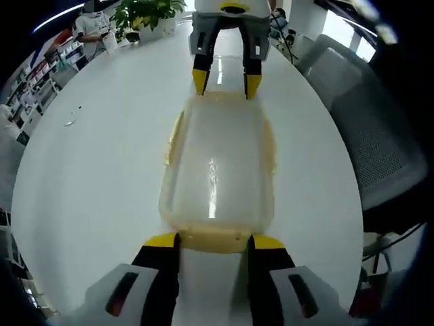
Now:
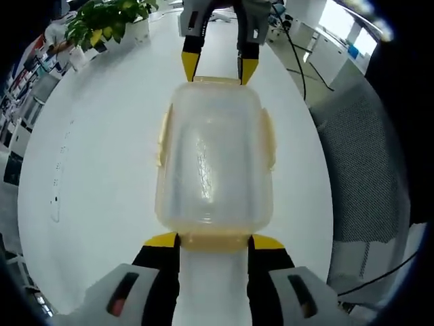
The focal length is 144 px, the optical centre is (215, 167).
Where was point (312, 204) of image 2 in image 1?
[304, 97]
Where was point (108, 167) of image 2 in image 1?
[145, 75]
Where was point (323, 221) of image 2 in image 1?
[320, 112]
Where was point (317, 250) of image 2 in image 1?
[324, 129]
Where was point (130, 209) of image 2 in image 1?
[158, 86]
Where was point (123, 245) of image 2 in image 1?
[141, 106]
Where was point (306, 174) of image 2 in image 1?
[294, 83]
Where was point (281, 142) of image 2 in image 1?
[270, 68]
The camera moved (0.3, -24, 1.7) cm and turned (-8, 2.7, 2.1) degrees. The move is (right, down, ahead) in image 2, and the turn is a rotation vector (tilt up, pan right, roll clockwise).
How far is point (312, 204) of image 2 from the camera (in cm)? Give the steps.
Match in image 1: (304, 97)
Lens distortion: too large to triangulate
Estimated depth ≈ 19.5 cm
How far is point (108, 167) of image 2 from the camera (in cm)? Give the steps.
Match in image 1: (145, 75)
Lens distortion: too large to triangulate
Estimated depth ≈ 19.7 cm
